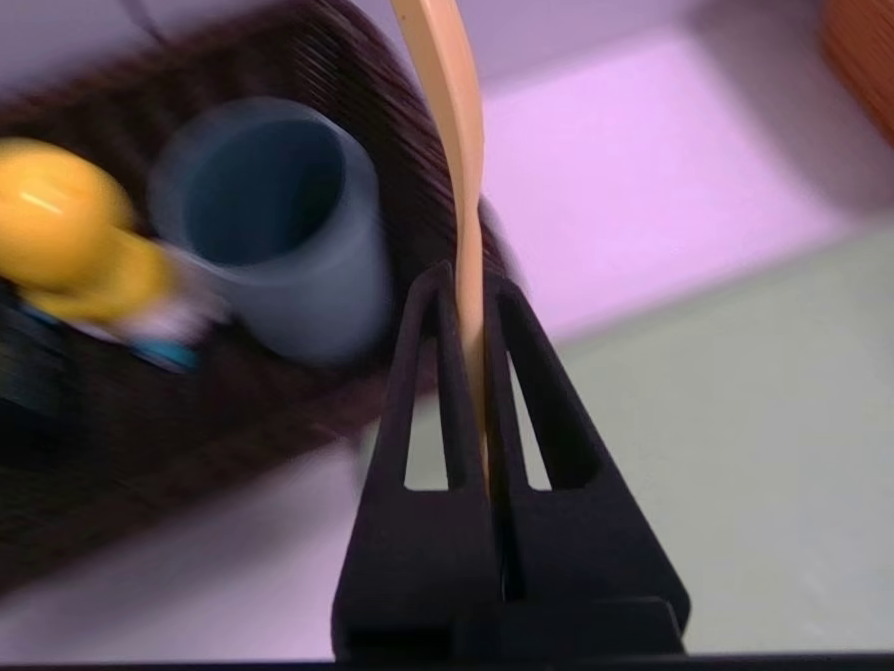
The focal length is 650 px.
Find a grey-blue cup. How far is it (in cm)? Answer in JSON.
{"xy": [261, 199], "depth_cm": 26.3}
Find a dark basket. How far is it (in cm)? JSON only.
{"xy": [190, 432], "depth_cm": 31.4}
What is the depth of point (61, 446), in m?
0.310
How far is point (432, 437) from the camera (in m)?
0.300
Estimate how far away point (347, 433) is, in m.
0.214
